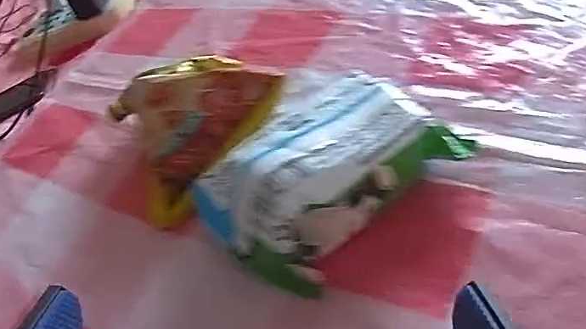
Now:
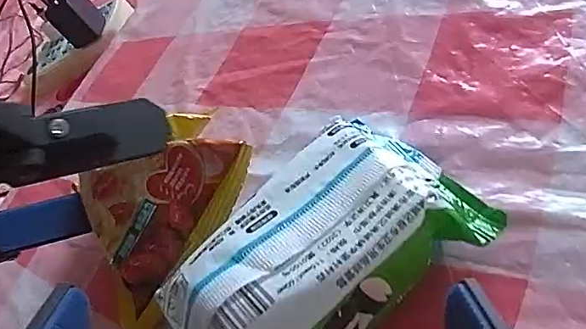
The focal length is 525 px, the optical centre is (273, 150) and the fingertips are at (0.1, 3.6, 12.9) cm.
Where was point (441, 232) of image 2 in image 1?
[429, 151]
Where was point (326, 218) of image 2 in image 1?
[349, 124]
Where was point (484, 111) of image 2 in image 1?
[462, 83]
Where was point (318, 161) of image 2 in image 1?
[342, 92]
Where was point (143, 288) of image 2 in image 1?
[178, 184]
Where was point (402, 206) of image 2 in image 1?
[407, 121]
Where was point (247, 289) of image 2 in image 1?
[290, 163]
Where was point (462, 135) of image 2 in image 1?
[444, 97]
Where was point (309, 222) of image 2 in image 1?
[337, 126]
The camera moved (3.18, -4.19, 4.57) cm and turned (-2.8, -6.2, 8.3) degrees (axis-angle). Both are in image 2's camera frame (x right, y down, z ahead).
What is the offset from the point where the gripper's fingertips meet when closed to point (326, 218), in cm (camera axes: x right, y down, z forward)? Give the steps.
In image 1: (349, 124)
Lens distortion: small
Without the rotation = (349, 124) rotated by (2.8, 6.2, -8.3) degrees = (402, 82)
Shift in y = 82 - 218 = -136 px
Pixels from centre = 82 - 150 = -68 px
Depth = (focal length · move down - pixels from centre · move ahead) / shift = (525 · (-4.19) - (-68) · 4.57) / (-136) = (-2199.75 - (-310.76)) / (-136) = -1888.99 / (-136) = 13.9 cm
Right of the camera = (x - centre x) · depth / focal length = (326 - 273) · 13.9 / 525 = 1.4 cm
Down from the camera = (y - centre y) · depth / focal length = (218 - 150) · 13.9 / 525 = 1.8 cm
Offset = (right, down, depth) - fingertips = (1.4, 1.8, 13.9) - (0.1, 3.6, 12.9) = (1.3, -1.8, 1.0) cm
Would closing now pinch that exact spot? maybe
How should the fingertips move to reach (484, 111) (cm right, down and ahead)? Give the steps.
In image 1: (462, 83)
Lens distortion: noticeable, but triangulation still works here
Without the rotation = (462, 83) rotated by (2.8, 6.2, -8.3) degrees = (516, 21)
Shift in y = 21 - 111 = -90 px
Pixels from centre = 21 - 150 = -129 px
Depth = (focal length · move down - pixels from centre · move ahead) / shift = (525 · (-4.19) - (-129) · 4.57) / (-90) = (-2199.75 - (-589.53)) / (-90) = -1610.22 / (-90) = 17.9 cm
Right of the camera ≈ 7.7 cm
Down from the camera ≈ -1.4 cm
Offset = (right, down, depth) - fingertips = (7.7, -1.4, 17.9) - (0.1, 3.6, 12.9) = (7.6, -5.0, 5.0) cm
Would closing now pinch that exact spot? no
